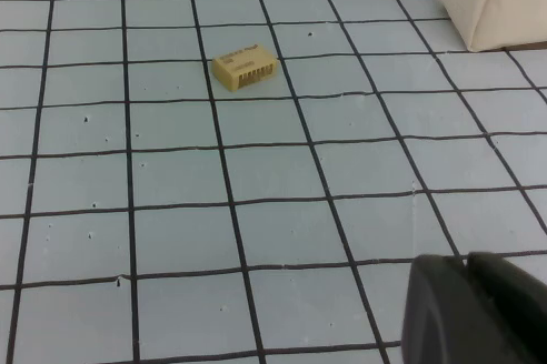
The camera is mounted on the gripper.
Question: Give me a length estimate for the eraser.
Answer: 3.9 cm

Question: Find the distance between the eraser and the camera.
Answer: 41.1 cm

